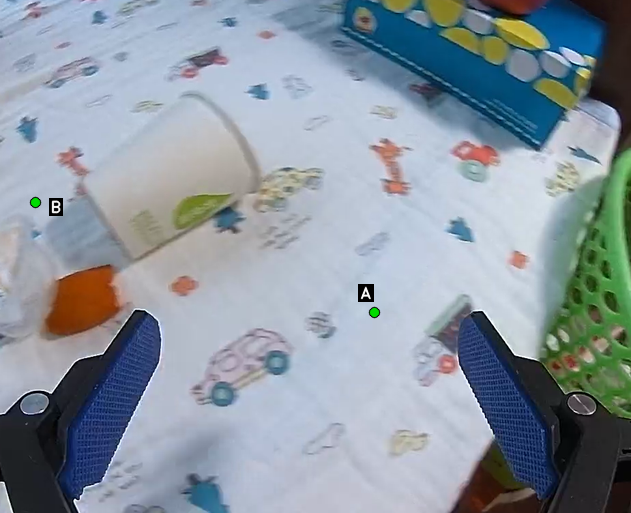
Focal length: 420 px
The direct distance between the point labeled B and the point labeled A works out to 9 in.
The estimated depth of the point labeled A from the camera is 9 in.
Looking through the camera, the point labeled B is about 9 in away.
